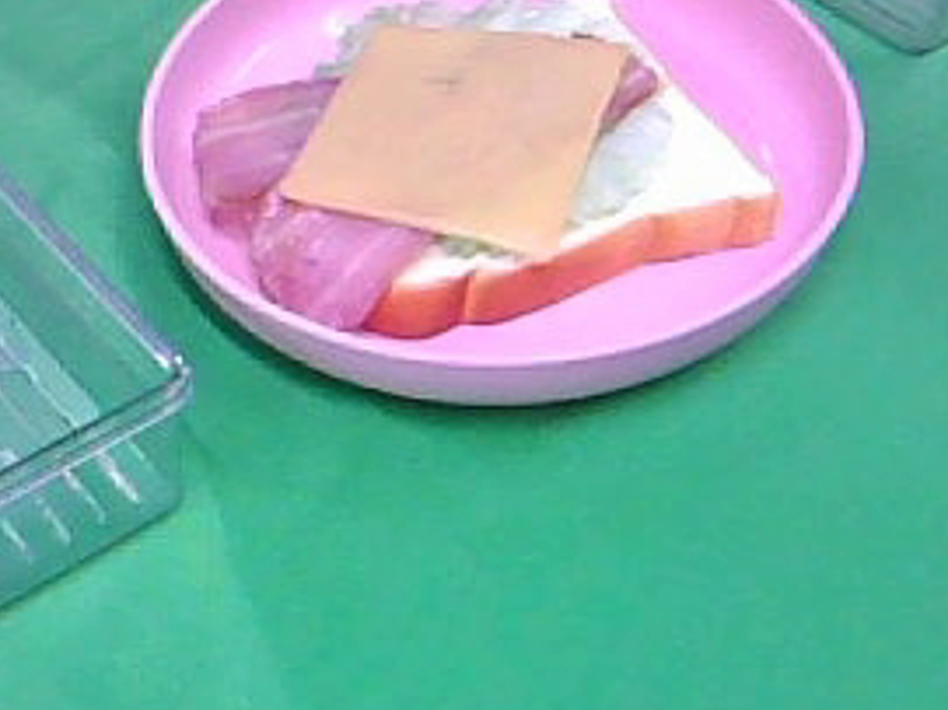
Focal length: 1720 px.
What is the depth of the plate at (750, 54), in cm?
49.6
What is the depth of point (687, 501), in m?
0.46
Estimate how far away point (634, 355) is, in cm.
46.1
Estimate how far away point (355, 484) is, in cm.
46.5
